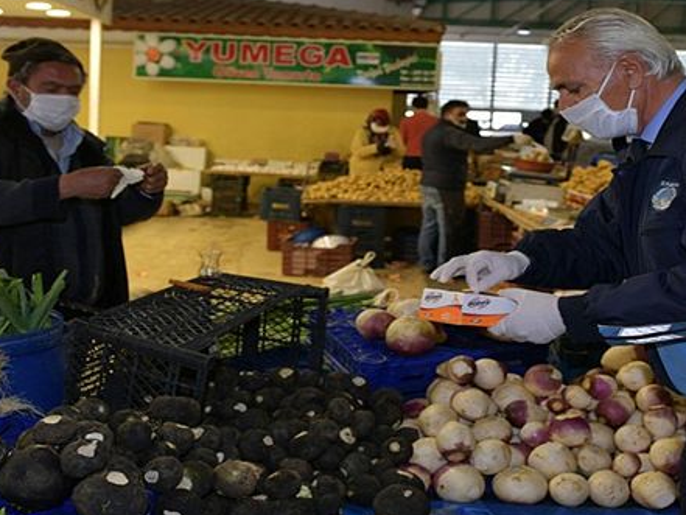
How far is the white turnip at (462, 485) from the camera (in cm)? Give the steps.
Edge pixels: (432, 483), (486, 483)
Real span ≈ 15.7 cm
Apparent span = 486 - 432 = 54 px
Focal length ≈ 900 px
Distance = focal length × real span / apparent span = 900 × 15.7 / 54 = 261.7 cm
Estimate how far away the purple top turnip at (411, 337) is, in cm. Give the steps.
Edge pixels: (384, 335), (439, 335)
Real span ≈ 20.2 cm
Apparent span = 439 - 384 = 55 px
Distance = focal length × real span / apparent span = 900 × 20.2 / 55 = 330.5 cm
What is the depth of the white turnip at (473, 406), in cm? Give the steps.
Edge pixels: (450, 404), (495, 404)
Real span ≈ 14.8 cm
Apparent span = 495 - 450 = 45 px
Distance = focal length × real span / apparent span = 900 × 14.8 / 45 = 296.0 cm
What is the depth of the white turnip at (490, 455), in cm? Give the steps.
Edge pixels: (469, 458), (511, 458)
Real span ≈ 12.9 cm
Apparent span = 511 - 469 = 42 px
Distance = focal length × real span / apparent span = 900 × 12.9 / 42 = 276.4 cm
